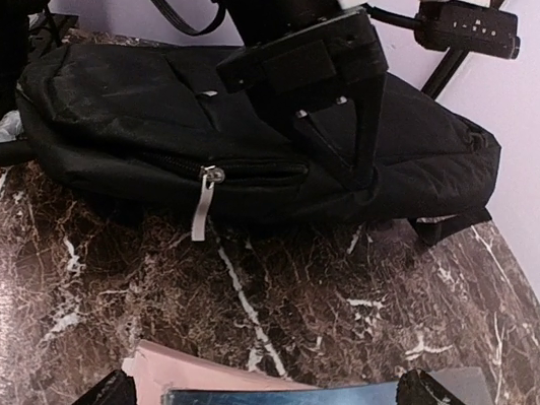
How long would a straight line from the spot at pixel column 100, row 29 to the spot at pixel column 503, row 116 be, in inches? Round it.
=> 29 inches
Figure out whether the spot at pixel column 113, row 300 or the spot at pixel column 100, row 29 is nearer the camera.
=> the spot at pixel column 113, row 300
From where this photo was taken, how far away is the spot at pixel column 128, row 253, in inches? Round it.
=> 9 inches
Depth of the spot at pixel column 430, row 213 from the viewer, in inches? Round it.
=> 9 inches
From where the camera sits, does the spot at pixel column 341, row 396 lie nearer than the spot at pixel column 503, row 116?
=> yep
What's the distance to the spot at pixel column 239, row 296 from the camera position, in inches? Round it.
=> 10 inches
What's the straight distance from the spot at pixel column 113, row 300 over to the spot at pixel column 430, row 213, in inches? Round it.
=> 9 inches
